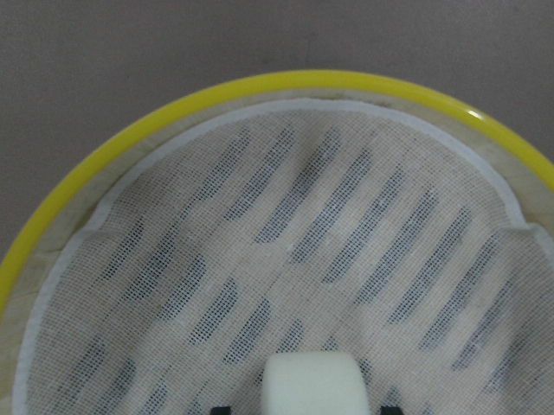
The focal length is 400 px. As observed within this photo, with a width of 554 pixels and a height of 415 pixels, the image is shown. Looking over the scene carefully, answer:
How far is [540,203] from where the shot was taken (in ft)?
0.464

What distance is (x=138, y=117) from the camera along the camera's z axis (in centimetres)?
18.9

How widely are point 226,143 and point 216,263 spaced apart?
0.048 meters

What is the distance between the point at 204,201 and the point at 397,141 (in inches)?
3.12

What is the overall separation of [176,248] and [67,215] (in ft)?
0.139

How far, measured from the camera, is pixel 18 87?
0.188 meters

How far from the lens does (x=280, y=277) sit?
16.3 centimetres

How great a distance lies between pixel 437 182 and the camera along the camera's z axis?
6.30 inches

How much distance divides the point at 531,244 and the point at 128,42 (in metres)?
0.195

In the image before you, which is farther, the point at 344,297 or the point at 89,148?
the point at 89,148

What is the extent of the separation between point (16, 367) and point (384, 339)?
137 millimetres

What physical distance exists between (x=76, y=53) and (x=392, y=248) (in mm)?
170

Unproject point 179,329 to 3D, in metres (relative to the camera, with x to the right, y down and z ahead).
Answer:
(-0.039, 0.048, 0.160)

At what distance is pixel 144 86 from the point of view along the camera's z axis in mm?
189

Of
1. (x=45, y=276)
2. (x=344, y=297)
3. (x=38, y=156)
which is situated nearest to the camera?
(x=45, y=276)

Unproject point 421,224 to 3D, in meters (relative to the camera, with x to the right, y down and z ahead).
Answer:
(0.059, 0.006, 0.165)

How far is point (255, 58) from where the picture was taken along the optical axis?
0.190 meters

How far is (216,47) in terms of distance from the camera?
19.0 centimetres

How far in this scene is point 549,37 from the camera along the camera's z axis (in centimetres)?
19.2

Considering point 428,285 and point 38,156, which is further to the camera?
point 38,156

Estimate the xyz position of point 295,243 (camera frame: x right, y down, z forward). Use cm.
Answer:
(0.8, 1.4, 16.4)

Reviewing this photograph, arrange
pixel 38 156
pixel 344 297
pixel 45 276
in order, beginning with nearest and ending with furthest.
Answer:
pixel 45 276 → pixel 344 297 → pixel 38 156

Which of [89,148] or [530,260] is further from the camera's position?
[89,148]
